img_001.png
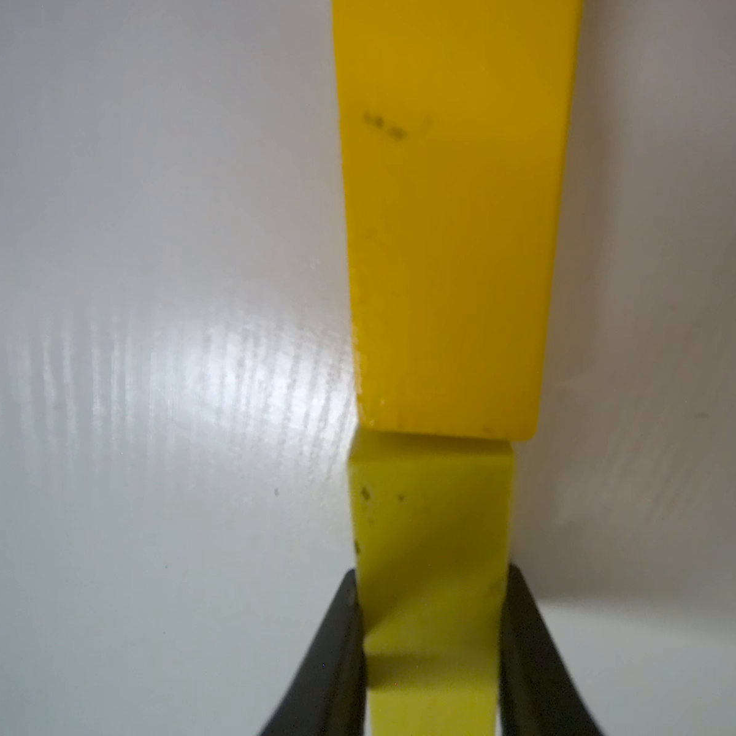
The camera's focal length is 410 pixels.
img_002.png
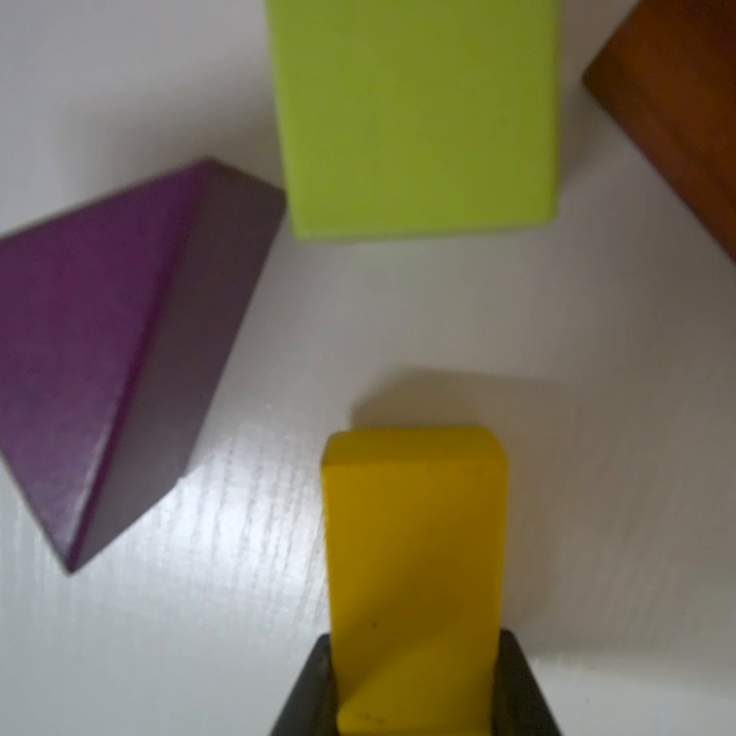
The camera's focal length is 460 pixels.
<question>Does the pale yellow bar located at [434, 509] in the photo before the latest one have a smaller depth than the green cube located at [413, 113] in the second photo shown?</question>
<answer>No</answer>
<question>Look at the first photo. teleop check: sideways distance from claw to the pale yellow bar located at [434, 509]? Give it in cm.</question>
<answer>right: 0.1</answer>
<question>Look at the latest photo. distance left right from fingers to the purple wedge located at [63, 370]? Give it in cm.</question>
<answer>left: 4.6</answer>
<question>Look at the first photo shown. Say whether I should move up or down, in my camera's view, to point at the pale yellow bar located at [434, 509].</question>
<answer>up</answer>
